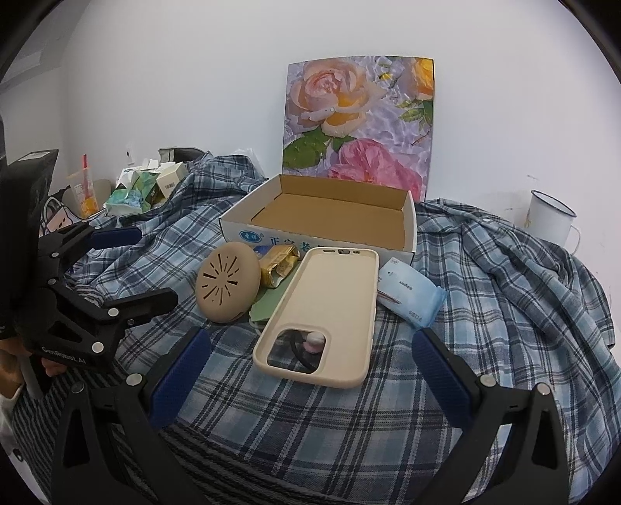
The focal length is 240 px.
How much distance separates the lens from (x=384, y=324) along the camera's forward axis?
0.20m

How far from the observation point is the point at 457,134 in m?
0.34

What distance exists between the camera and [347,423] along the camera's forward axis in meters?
0.13

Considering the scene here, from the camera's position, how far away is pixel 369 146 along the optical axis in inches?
14.91

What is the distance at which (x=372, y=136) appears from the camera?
370 mm

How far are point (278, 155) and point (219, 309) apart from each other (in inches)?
17.10

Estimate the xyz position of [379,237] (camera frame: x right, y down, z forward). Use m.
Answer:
(0.094, -0.030, 0.316)

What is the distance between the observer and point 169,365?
68 millimetres

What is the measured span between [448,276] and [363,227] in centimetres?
14.1

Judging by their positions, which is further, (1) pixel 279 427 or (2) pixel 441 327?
(2) pixel 441 327

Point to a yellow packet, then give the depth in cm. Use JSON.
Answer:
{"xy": [278, 264], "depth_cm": 22.1}

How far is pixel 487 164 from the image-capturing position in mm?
344

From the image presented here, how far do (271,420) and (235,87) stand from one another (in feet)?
2.10

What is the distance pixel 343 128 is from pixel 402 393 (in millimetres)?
415

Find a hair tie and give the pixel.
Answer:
[307,350]

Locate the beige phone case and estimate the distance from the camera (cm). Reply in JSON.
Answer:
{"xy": [322, 315], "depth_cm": 17.2}

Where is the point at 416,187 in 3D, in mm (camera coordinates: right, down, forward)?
(181, -122, 366)

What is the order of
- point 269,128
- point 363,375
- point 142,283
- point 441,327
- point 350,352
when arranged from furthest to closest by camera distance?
point 269,128, point 142,283, point 441,327, point 350,352, point 363,375

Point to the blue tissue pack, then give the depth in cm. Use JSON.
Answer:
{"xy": [411, 295], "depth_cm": 18.2}

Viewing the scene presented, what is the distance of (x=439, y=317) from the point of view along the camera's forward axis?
0.646 ft

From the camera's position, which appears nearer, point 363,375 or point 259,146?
point 363,375
